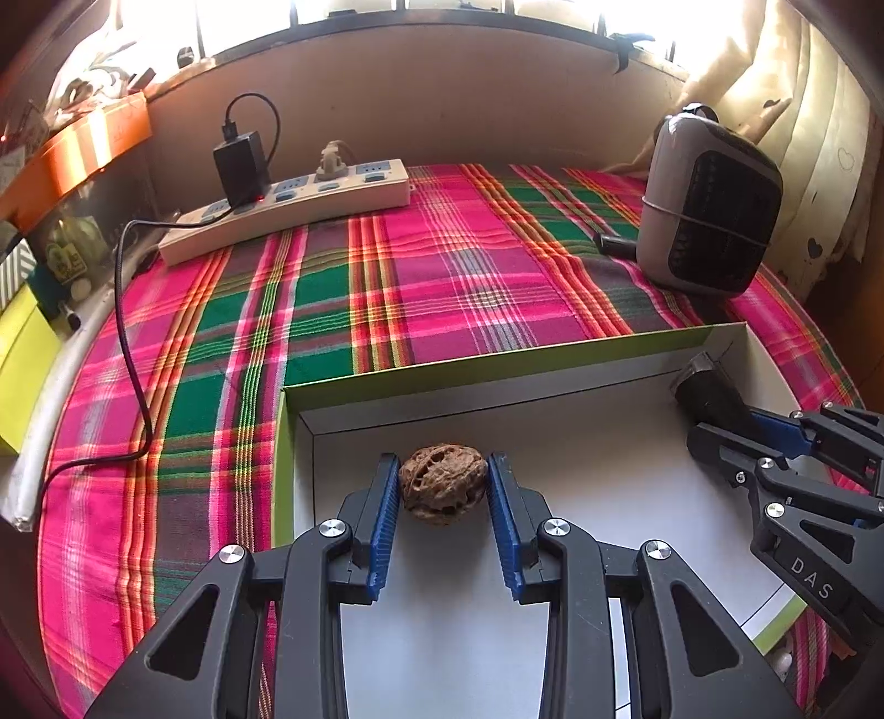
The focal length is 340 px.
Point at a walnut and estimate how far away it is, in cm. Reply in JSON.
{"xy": [443, 478], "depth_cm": 10.1}
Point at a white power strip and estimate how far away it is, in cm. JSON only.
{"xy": [369, 186], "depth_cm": 25.2}
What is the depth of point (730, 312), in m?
0.199
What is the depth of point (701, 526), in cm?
10.8
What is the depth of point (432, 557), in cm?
11.0
